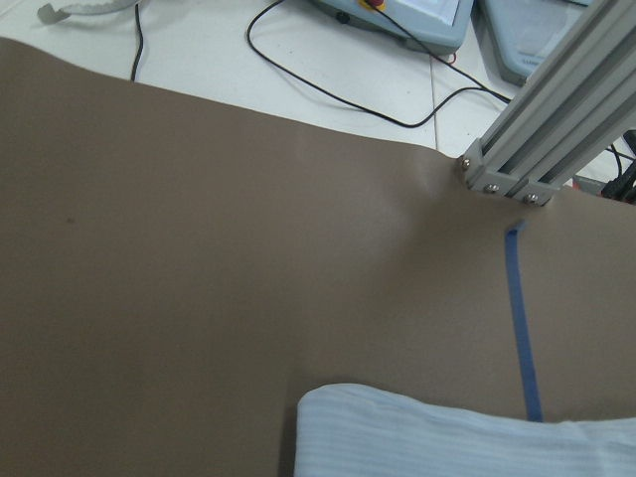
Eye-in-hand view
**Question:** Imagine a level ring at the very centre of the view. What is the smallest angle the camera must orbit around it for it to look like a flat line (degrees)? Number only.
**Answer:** 57

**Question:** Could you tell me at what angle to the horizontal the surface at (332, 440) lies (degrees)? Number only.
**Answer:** 17

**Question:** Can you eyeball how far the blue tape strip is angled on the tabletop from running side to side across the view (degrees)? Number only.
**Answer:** 82

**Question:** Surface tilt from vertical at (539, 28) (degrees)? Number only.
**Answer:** 89

